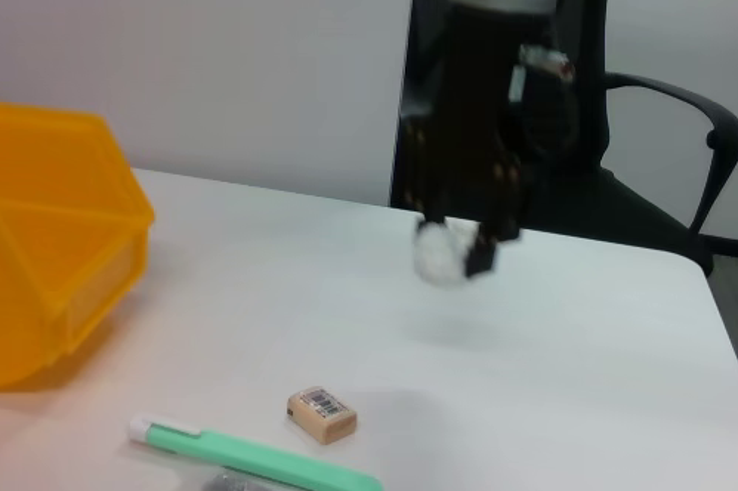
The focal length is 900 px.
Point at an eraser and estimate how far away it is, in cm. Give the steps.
Location: (314, 408)
Opposite edges: (296, 395), (347, 435)
Apparent size = sqrt((347 - 296)^2 + (435 - 395)^2) = 65 px
Actual size ≈ 3.4 cm
Distance = focal length * actual size / apparent size = 900 * 3.4 / 65 = 47.1 cm
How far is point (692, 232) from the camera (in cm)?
163.8
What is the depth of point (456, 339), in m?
0.578
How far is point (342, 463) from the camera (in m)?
0.444
